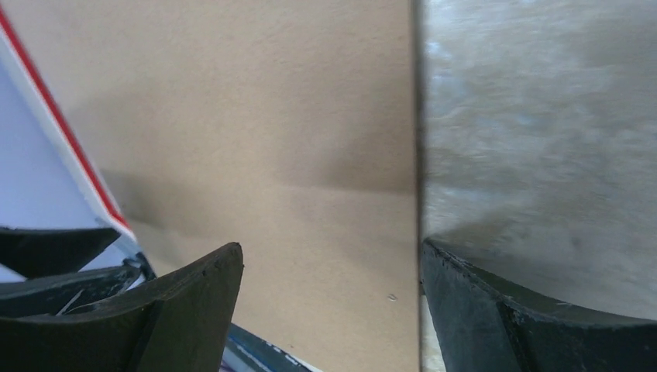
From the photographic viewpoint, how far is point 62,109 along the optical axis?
0.419m

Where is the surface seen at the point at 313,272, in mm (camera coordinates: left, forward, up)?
(14, 223, -54)

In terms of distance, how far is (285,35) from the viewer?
5.60 inches

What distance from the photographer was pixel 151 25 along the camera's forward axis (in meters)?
0.203

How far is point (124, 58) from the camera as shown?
247mm

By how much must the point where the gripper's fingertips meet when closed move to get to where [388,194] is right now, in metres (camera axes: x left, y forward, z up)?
(-0.026, 0.002, 0.025)

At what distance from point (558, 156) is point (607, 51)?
30mm

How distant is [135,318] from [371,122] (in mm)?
103

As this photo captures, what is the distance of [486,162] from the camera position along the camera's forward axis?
115 millimetres

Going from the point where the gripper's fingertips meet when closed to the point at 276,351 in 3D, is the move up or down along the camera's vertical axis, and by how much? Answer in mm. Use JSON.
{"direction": "down", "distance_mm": 147}

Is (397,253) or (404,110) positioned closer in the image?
(404,110)

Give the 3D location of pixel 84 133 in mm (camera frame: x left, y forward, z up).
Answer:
(307, 409, 70)

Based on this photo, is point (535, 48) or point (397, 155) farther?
point (397, 155)

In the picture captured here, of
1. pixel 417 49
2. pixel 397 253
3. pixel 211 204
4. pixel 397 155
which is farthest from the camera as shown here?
pixel 211 204

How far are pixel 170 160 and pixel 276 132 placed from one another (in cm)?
15.0

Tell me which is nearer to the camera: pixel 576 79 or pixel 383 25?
pixel 576 79

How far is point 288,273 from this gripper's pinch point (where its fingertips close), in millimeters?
108

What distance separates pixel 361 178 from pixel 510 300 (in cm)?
8.8

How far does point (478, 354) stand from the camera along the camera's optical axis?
88mm

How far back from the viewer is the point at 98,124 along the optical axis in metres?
0.356

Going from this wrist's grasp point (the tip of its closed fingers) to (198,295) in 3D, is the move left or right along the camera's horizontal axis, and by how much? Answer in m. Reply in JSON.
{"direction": "left", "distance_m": 0.038}

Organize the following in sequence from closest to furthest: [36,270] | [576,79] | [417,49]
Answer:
[576,79]
[417,49]
[36,270]

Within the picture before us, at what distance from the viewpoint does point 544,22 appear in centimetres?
8.6

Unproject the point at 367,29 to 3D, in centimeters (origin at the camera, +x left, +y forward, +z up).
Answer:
(-1.2, 11.8, 5.7)

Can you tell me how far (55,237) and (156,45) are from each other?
0.215 meters

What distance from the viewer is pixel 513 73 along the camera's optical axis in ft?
0.316

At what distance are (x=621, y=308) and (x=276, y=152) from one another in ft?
0.522
